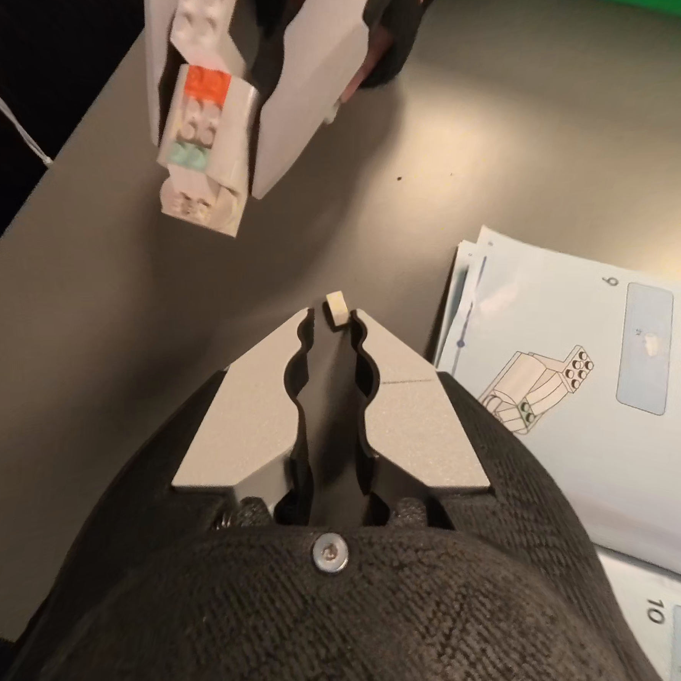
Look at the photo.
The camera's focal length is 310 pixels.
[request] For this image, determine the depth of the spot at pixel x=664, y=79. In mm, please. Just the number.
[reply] 188
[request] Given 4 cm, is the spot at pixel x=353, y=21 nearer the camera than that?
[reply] no
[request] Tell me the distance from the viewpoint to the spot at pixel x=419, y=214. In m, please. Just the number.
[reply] 0.169
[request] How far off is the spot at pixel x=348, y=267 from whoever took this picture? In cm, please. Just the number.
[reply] 16.2
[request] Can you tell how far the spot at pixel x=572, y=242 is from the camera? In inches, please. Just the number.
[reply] 6.5
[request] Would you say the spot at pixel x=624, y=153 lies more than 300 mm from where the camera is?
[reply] no
